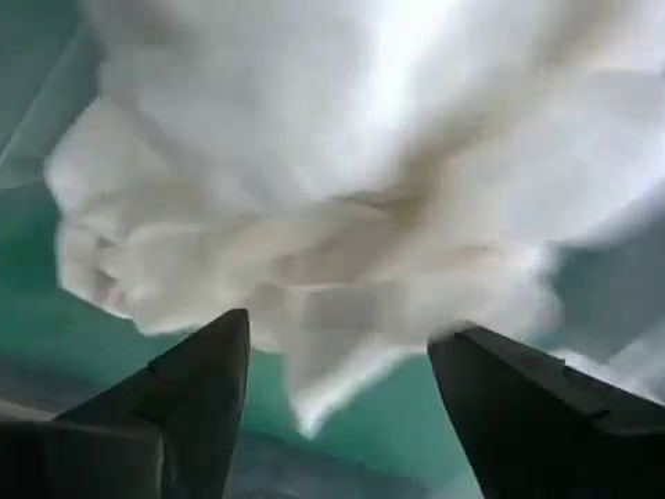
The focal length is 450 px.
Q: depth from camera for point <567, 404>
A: 0.064 m
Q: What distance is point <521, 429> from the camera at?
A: 0.074 m
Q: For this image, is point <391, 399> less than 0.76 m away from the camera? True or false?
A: true
